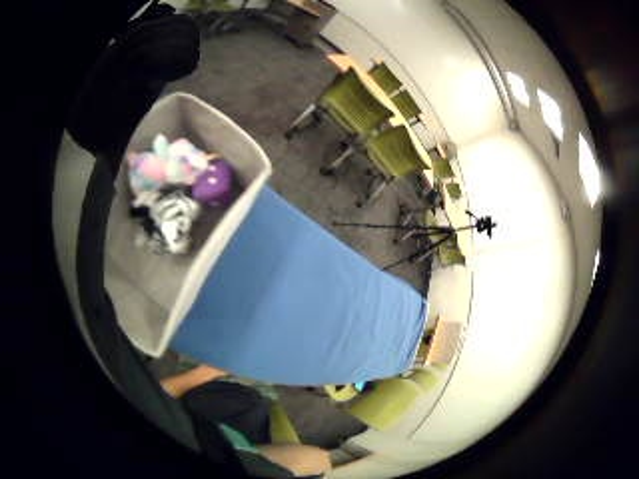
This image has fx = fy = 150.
Q: Compute the depth of point (384, 246) in camera coordinates. (in metres) Just the number.
A: 1.38
Q: How far does the camera sit from point (390, 244)? (in metres) Just the number.
A: 1.41
Q: What's the distance to point (392, 250) from the camera position? (in metres) Just the number.
A: 1.41
